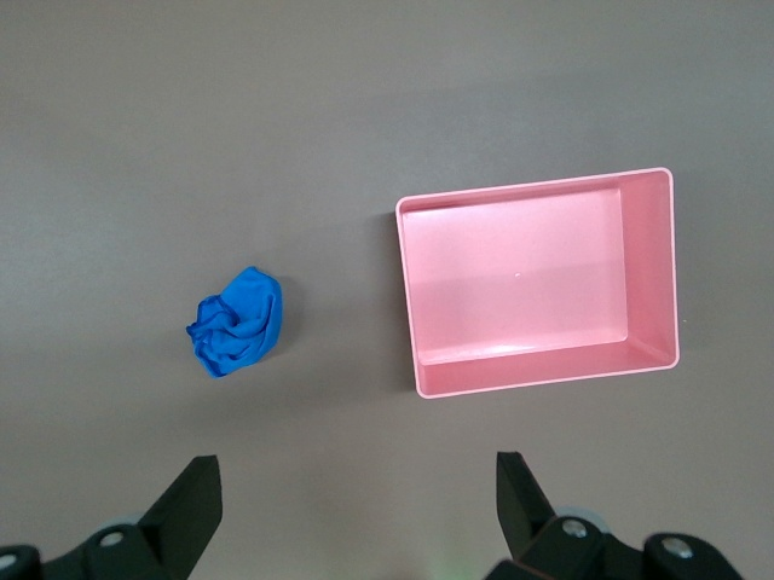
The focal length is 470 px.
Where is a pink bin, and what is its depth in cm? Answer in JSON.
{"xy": [541, 282], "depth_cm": 64.4}
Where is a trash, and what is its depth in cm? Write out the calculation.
Pixel: (238, 319)
Opposite edges: (195, 356), (282, 292)
Size in pixels = sqrt((282 - 195)^2 + (356 - 292)^2) = 108 px
Real size ≈ 14.2 cm
Depth = focal length * real size / size in pixels = 470 * 14.2 / 108 = 61.8 cm
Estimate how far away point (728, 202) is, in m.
0.637
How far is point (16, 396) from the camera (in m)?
0.660
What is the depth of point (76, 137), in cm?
61.4
